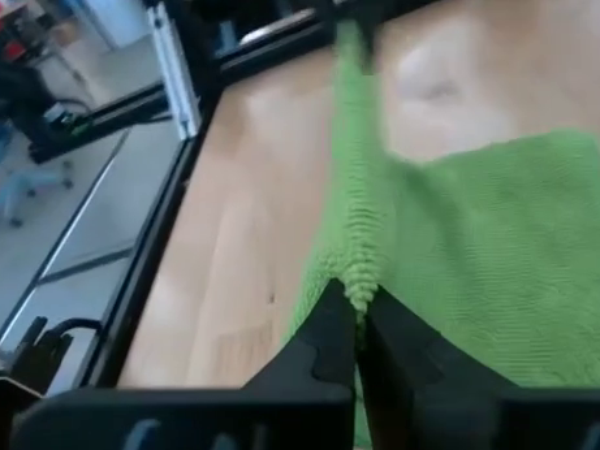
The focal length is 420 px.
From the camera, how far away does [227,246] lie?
0.935 ft

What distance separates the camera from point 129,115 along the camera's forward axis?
560 millimetres

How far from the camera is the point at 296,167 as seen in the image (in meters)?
0.322

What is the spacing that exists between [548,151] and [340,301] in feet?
0.605

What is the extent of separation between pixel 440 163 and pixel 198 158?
0.820 feet

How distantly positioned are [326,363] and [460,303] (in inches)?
5.09

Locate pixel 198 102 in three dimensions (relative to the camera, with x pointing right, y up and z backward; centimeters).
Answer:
(-11.7, 14.2, -49.6)

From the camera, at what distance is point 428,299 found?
0.179m

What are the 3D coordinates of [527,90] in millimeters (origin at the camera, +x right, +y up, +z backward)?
(150, 89, -271)

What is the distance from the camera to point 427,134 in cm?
28.2

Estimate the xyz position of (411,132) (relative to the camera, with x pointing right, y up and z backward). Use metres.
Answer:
(0.078, 0.065, -0.292)

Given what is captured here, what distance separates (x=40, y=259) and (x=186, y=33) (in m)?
2.047

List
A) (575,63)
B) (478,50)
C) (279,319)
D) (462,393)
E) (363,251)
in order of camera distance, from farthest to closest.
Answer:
(478,50), (575,63), (279,319), (363,251), (462,393)

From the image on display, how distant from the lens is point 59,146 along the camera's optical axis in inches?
24.08

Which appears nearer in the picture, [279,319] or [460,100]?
[279,319]

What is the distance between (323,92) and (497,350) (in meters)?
0.302

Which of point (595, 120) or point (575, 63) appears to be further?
point (575, 63)

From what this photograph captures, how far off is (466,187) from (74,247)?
2.201 meters

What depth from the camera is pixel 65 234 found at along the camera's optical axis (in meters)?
2.235

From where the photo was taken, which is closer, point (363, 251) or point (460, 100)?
point (363, 251)

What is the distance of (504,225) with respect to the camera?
0.637ft

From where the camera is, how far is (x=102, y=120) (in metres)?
0.577

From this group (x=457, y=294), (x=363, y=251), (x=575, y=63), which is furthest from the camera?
(x=575, y=63)
